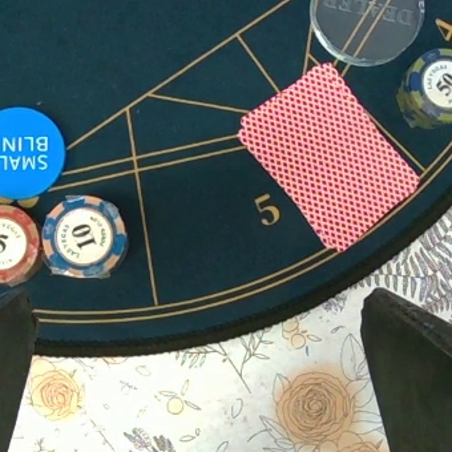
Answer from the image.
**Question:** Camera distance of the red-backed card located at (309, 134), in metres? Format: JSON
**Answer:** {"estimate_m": 0.321}

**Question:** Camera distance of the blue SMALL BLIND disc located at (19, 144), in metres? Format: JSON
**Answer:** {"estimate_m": 0.308}

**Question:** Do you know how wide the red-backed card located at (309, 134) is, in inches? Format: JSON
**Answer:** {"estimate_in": 3.5}

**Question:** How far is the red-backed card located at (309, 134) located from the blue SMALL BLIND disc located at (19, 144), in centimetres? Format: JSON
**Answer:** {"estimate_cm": 15.8}

